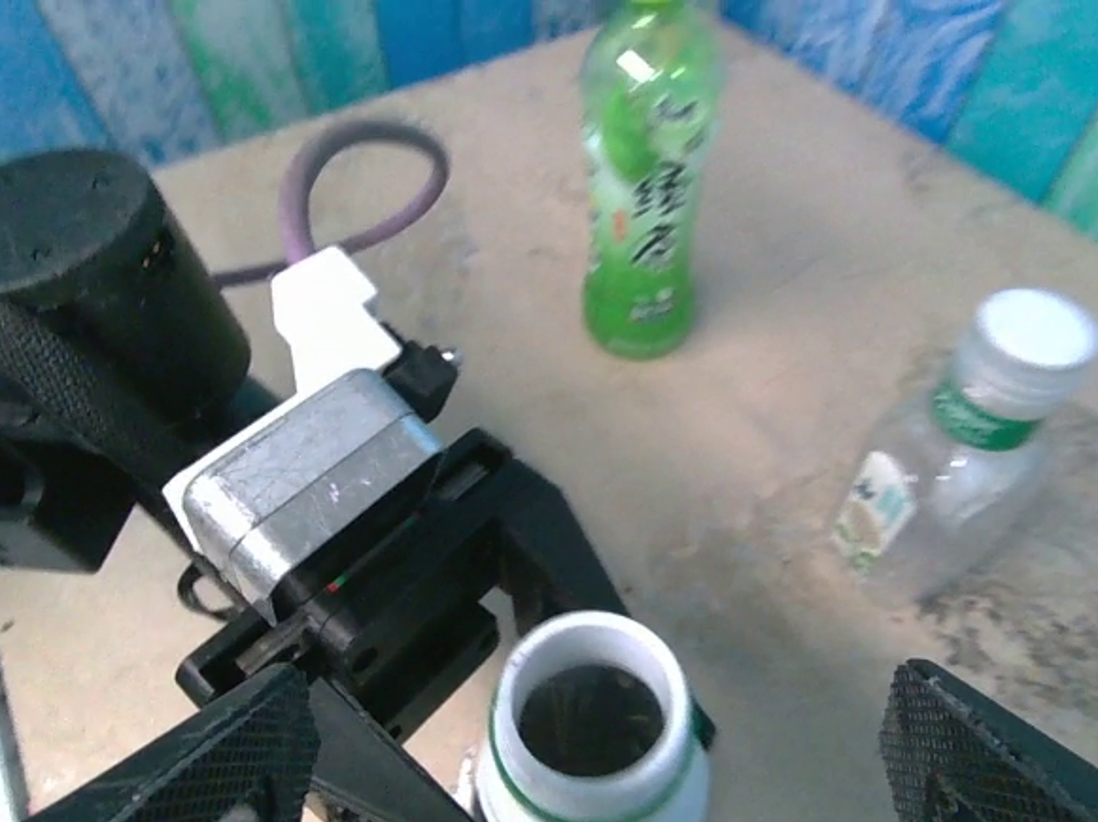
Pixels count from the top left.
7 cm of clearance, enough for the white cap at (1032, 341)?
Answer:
Yes.
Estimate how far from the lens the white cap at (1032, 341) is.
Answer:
24.5 cm.
